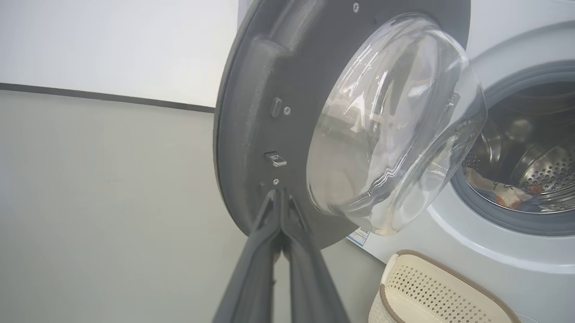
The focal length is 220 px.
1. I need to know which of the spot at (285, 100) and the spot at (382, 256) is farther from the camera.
The spot at (382, 256).
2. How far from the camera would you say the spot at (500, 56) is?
~36.4 centimeters.
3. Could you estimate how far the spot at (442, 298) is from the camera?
~52.3 centimeters.
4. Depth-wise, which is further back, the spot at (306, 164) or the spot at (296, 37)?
The spot at (306, 164).
